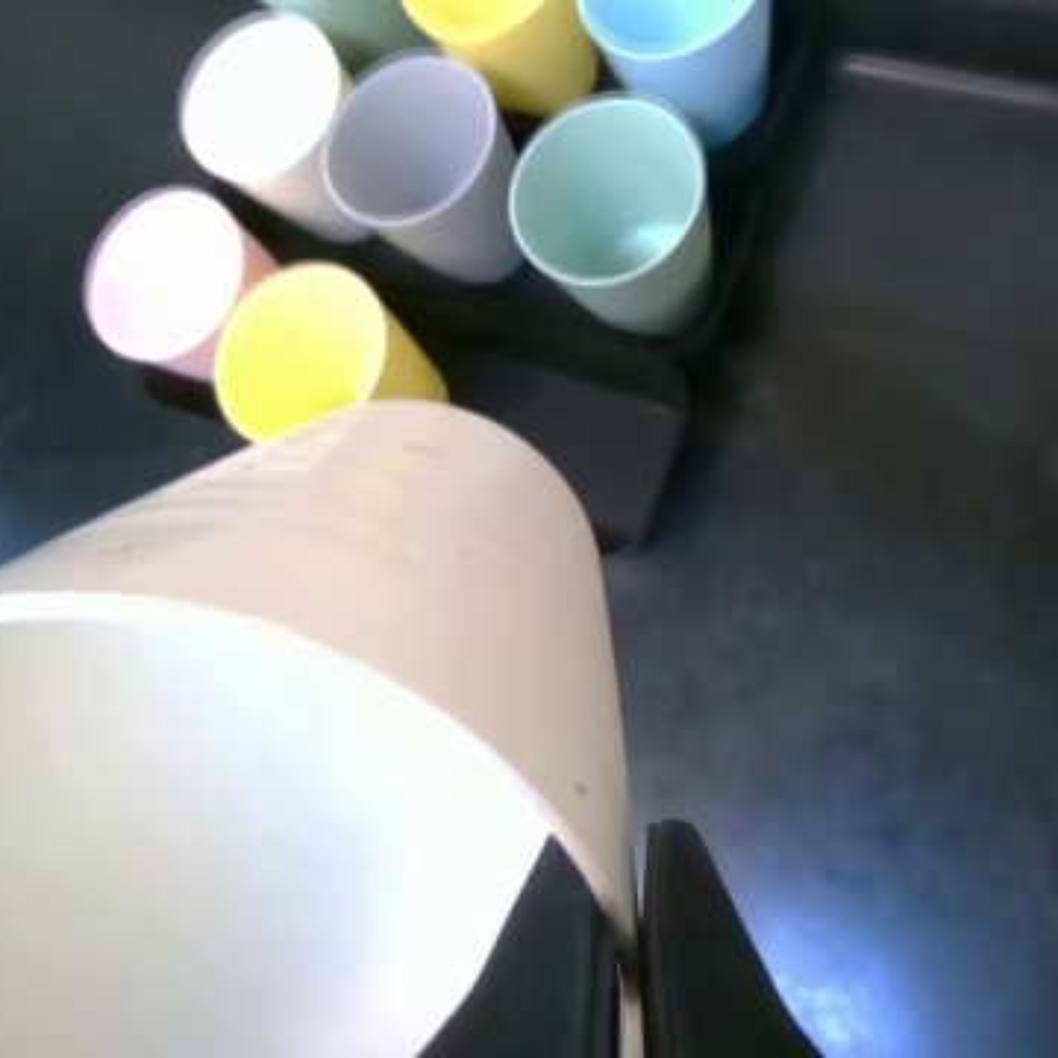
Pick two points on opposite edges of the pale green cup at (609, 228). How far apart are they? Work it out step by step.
Actual size ~ 8.4 cm
Opposite edges: (609, 95), (609, 321)
Size in pixels = 321 - 95 = 226 px
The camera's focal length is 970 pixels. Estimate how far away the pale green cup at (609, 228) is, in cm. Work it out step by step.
Distance = focal length * actual size / size in pixels = 970 * 8.4 / 226 = 36.1 cm
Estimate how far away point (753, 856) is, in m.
0.382
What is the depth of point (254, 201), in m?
0.460
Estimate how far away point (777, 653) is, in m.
0.393
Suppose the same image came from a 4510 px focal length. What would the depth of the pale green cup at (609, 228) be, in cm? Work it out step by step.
Distance = focal length * actual size / size in pixels = 4510 * 8.4 / 226 = 167.6 cm
